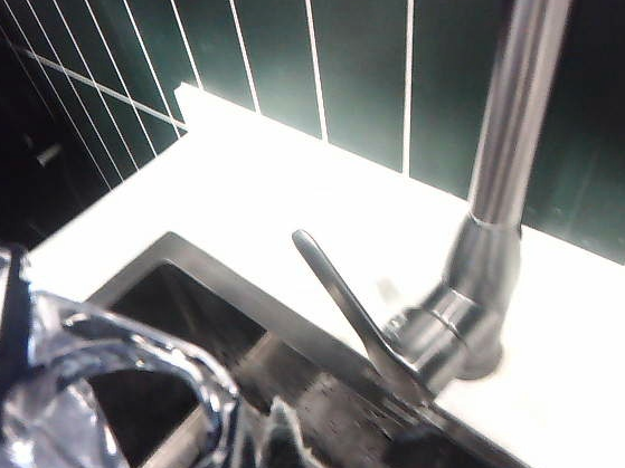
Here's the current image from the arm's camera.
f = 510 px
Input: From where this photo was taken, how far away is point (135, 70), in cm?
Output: About 56.4 centimeters.
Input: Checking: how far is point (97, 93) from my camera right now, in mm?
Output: Maybe 674 millimeters.
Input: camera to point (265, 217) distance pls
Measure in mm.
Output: That's 454 millimeters.
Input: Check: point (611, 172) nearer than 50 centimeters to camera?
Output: Yes
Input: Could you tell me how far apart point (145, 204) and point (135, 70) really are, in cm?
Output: Approximately 18.0 centimeters.
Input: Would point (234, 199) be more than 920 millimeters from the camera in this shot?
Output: No
